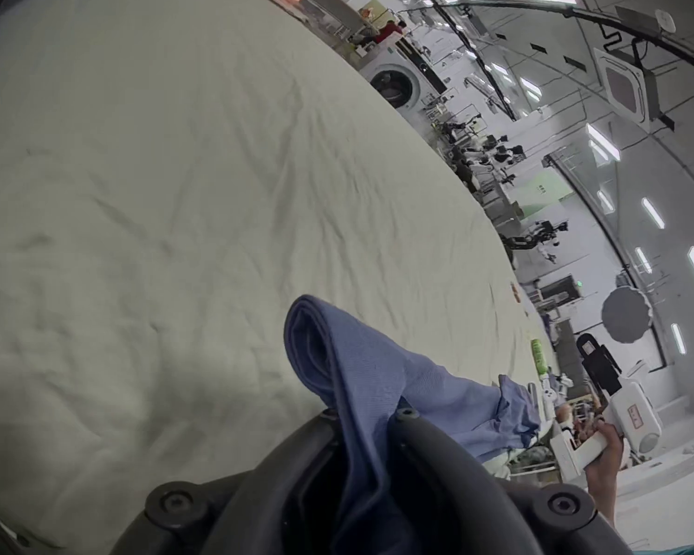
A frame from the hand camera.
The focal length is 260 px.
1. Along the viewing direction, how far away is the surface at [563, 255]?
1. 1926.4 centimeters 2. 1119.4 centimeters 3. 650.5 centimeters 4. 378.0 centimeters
4. 378.0 centimeters
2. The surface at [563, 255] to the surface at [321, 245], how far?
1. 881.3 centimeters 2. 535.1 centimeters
2. 535.1 centimeters
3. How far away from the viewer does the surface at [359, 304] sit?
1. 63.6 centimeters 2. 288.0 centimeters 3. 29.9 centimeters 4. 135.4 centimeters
3. 29.9 centimeters
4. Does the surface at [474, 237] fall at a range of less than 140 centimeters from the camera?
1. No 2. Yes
2. Yes
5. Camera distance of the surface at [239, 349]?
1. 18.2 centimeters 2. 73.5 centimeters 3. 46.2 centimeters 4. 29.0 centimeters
1. 18.2 centimeters
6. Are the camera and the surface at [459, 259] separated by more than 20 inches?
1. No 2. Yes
2. Yes
